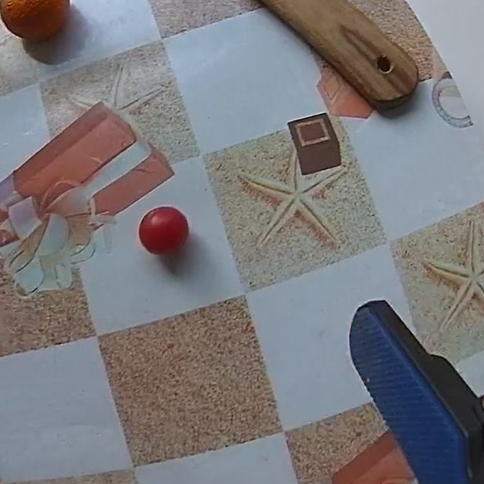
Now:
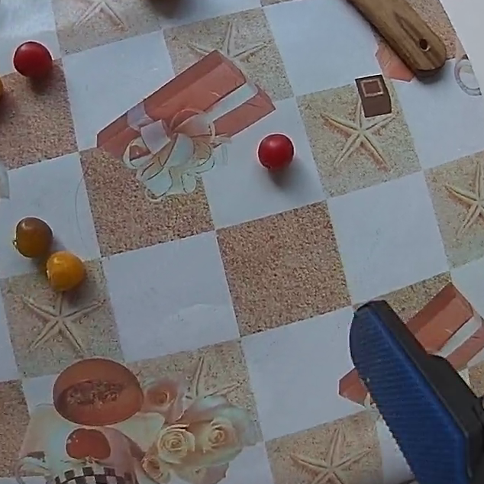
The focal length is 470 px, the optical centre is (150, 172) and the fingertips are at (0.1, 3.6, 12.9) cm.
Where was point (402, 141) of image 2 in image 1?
[358, 204]
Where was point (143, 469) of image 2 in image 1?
out of view
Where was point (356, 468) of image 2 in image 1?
out of view
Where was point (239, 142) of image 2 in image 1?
[125, 221]
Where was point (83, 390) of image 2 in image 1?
out of view
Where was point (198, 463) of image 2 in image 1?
out of view
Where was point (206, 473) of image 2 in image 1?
out of view
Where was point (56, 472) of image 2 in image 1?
out of view
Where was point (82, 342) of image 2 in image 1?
out of view
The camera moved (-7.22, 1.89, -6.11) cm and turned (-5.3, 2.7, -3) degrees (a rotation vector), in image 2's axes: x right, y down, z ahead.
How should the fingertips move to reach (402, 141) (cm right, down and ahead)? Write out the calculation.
In image 1: (358, 204)
Lens distortion: too large to triangulate
Depth by eye ~ 25.4 cm
Right of the camera ~ 15.2 cm
Down from the camera ~ -1.9 cm
From the fingertips = (right, down, depth) - fingertips = (15.2, -1.9, 25.4) - (0.1, 3.6, 12.9) = (15.1, -5.5, 12.5) cm
If I closed now, would that point be between the fingertips? no
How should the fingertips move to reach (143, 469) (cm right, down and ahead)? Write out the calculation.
In image 1: out of view, so can't triangulate
Depth by eye ~ 23.2 cm
Right of the camera ~ -0.4 cm
Down from the camera ~ 17.1 cm
From the fingertips = (right, down, depth) - fingertips = (-0.4, 17.1, 23.2) - (0.1, 3.6, 12.9) = (-0.5, 13.5, 10.3) cm
If I closed now, would that point be between the fingertips? no
